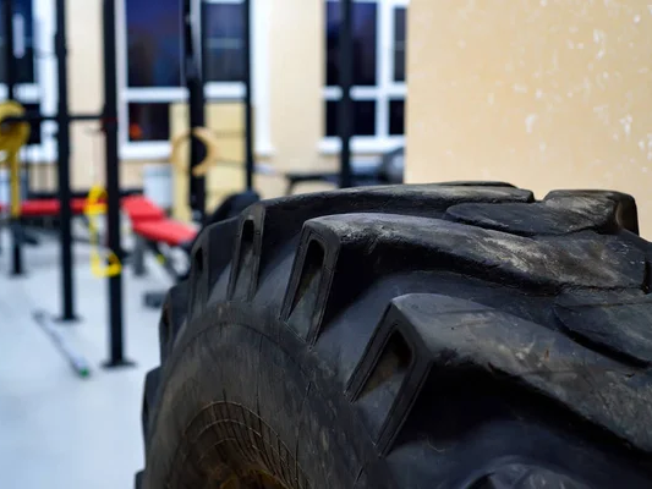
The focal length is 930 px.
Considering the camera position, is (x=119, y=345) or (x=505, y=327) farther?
(x=119, y=345)

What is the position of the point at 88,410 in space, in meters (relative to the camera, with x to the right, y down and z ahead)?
(-0.76, 0.53, 2.96)

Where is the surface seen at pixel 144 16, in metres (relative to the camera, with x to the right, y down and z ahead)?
(-1.69, -2.13, 8.64)

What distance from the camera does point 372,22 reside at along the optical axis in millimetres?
9347

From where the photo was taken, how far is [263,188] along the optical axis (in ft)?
28.8

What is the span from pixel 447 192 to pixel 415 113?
0.64 metres

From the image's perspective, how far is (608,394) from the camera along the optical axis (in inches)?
16.1

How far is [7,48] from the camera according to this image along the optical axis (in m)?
5.23

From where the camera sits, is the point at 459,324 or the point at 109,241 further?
the point at 109,241

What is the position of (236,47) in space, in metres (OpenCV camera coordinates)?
(-0.86, -1.90, 8.88)

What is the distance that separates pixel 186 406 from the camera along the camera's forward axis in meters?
0.79

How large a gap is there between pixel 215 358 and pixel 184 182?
7706 millimetres

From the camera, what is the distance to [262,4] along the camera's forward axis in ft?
28.3

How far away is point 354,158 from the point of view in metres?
9.25

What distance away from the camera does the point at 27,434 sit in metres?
2.71

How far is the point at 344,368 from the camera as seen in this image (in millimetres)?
502

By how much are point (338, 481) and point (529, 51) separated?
2.14ft

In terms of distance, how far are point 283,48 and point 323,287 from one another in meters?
8.41

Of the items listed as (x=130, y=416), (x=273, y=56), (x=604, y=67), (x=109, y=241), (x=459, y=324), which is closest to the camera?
(x=459, y=324)

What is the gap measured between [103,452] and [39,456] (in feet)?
0.56

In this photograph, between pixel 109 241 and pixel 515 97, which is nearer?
pixel 515 97

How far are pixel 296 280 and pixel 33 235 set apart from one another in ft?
21.4

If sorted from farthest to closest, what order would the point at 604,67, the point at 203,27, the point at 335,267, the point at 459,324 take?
the point at 203,27 → the point at 604,67 → the point at 335,267 → the point at 459,324
